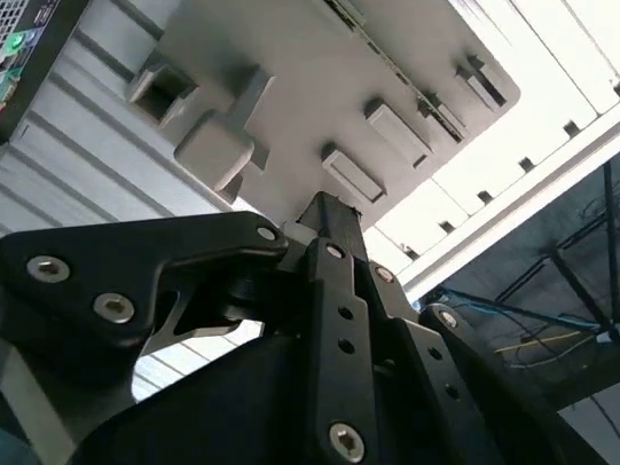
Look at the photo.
Input: How much distance lies between the slant @ x=279, y=41 and point x=479, y=170, point to point?
Output: 19 centimetres
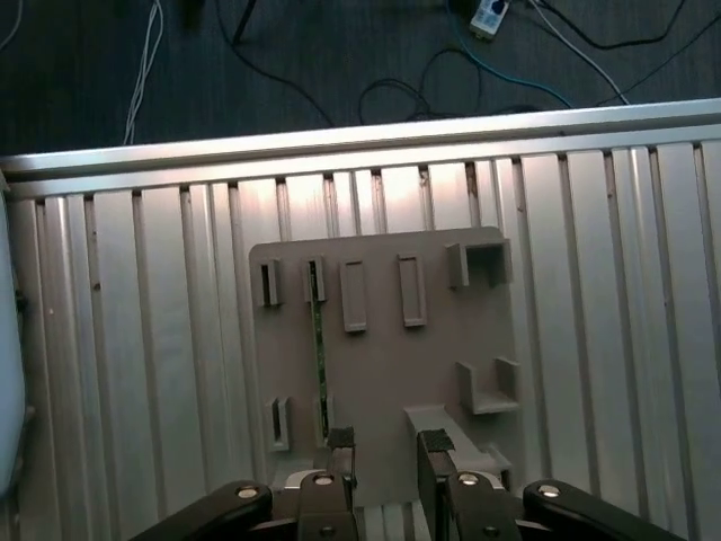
Input: How much distance lies between the table @ x=631, y=339 and the grey plate @ x=451, y=339, point to point?
Output: 16 centimetres
